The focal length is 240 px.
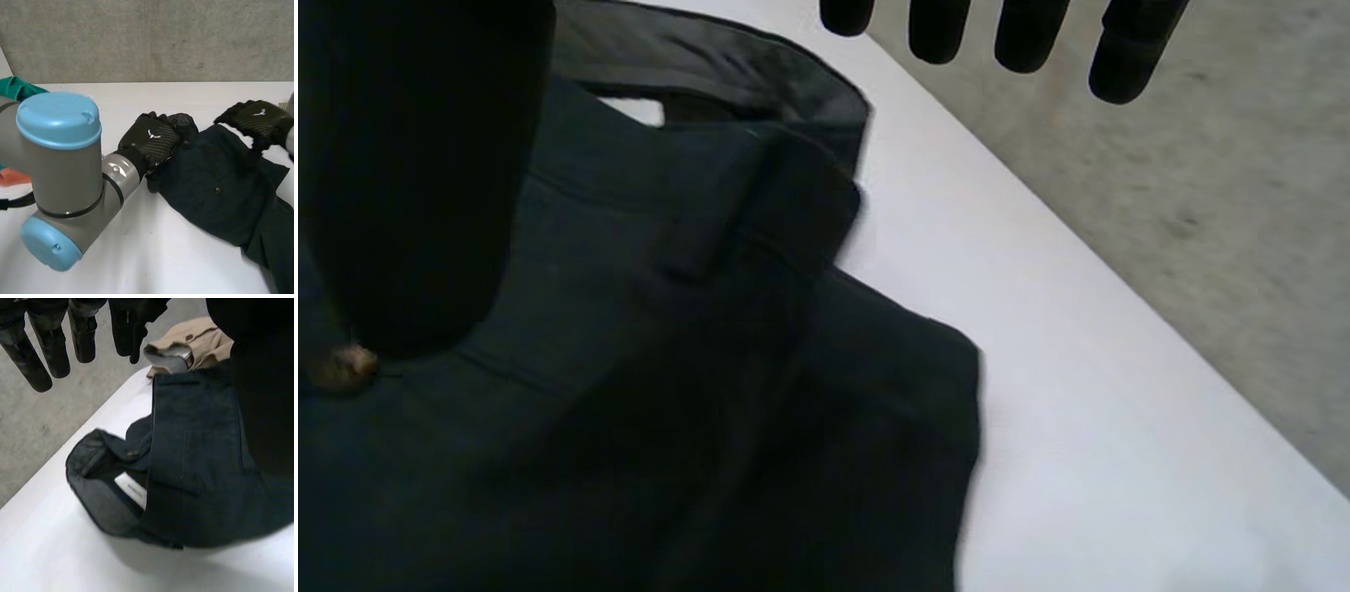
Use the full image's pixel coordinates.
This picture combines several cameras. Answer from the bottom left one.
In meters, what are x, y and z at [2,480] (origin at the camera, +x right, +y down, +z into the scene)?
(-0.373, 0.092, 0.593)

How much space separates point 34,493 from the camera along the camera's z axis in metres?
0.57

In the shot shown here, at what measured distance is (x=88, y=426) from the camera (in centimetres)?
73.3

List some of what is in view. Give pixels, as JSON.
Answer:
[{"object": "white label", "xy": [133, 487]}]

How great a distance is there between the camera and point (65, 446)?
70.1 centimetres

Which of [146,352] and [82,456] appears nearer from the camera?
[82,456]

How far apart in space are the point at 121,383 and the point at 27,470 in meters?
0.46

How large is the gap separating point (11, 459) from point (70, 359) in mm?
354

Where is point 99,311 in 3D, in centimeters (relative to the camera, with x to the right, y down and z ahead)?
(-16.3, -46.5, 82.7)

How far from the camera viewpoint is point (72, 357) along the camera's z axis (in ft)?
2.45

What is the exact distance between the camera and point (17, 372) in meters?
0.63

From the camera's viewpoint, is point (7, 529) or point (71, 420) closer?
point (7, 529)

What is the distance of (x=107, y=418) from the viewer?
2.296 ft

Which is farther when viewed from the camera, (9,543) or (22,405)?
(22,405)

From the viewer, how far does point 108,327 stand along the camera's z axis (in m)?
0.85

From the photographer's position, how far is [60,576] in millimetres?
366

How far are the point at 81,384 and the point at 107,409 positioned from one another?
0.12 m

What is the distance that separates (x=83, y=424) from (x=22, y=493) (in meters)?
0.28
